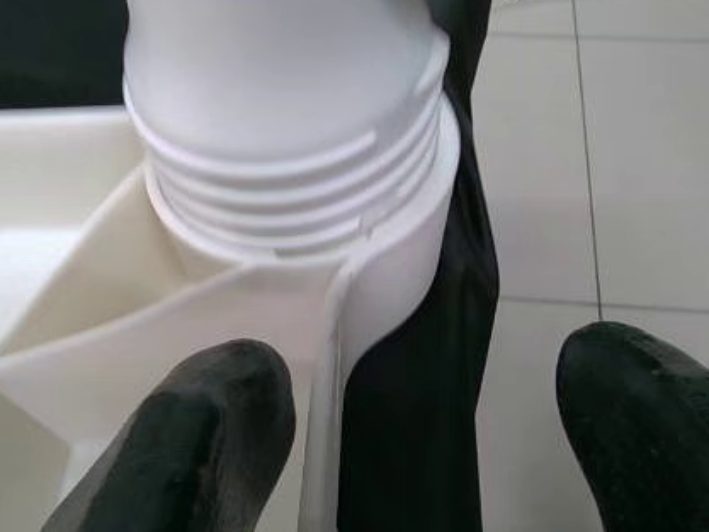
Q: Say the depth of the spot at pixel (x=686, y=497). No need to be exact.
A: Roughly 7 cm
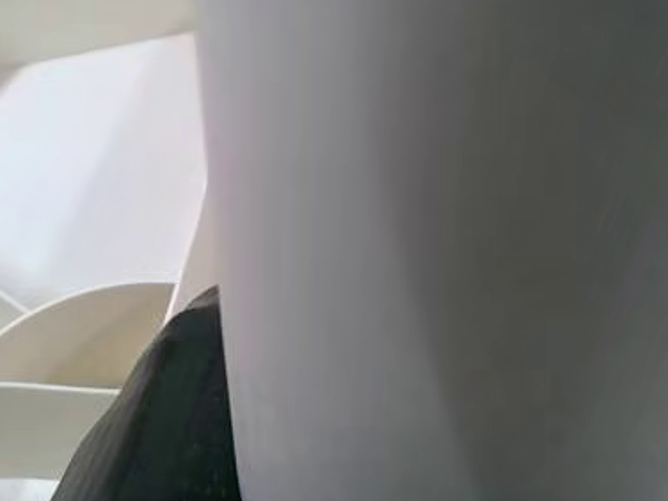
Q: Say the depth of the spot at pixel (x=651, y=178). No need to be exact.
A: Roughly 5 cm
